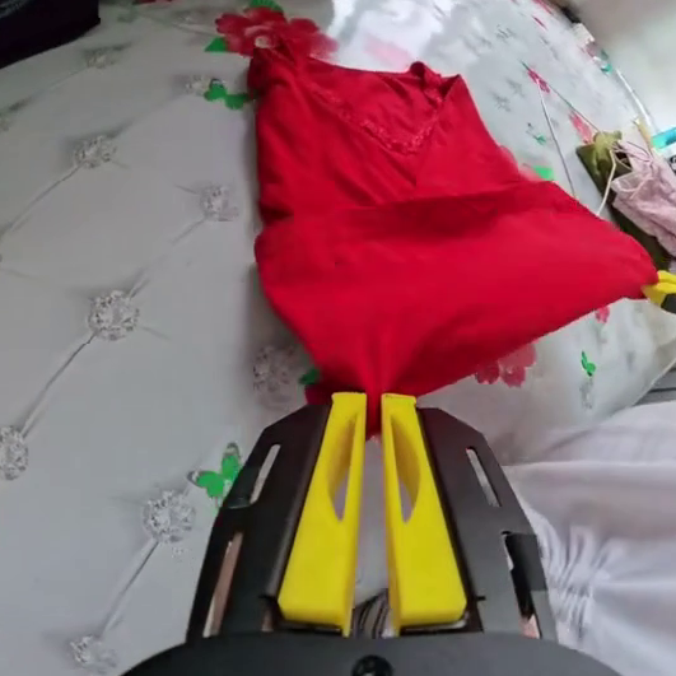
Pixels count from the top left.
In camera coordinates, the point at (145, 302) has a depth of 21.7 centimetres.
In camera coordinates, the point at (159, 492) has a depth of 18.8 centimetres.
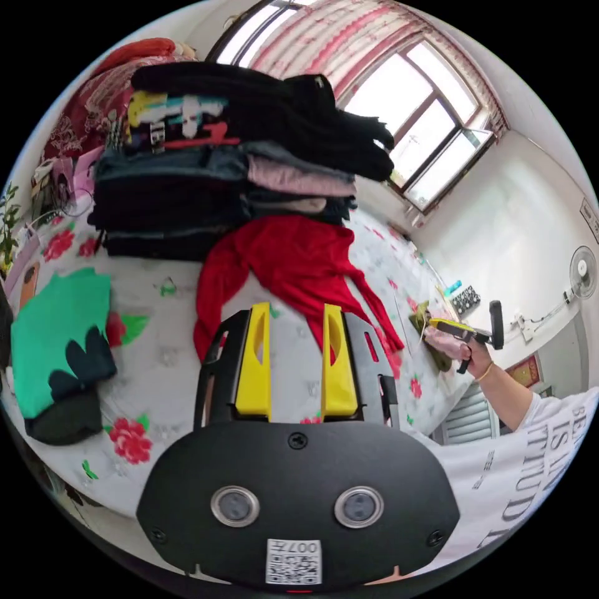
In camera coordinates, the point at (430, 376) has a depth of 55.3 centimetres.
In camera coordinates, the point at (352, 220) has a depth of 109.6 centimetres.
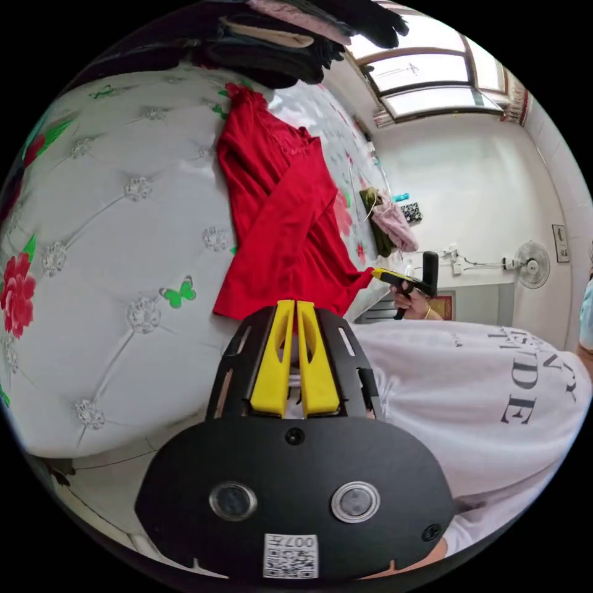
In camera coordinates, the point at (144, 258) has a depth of 12.1 centimetres.
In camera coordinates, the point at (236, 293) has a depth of 19.3 centimetres.
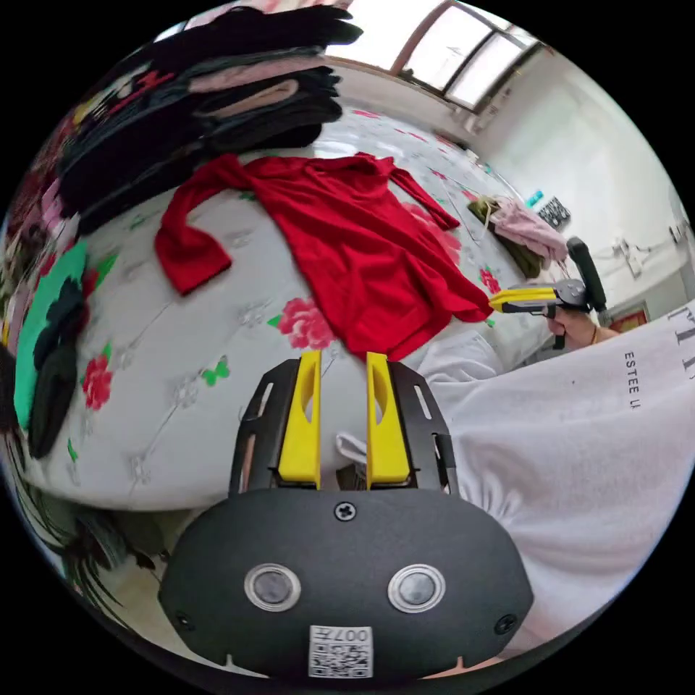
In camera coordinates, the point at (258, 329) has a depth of 21.9 centimetres.
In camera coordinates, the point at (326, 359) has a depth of 22.9 centimetres.
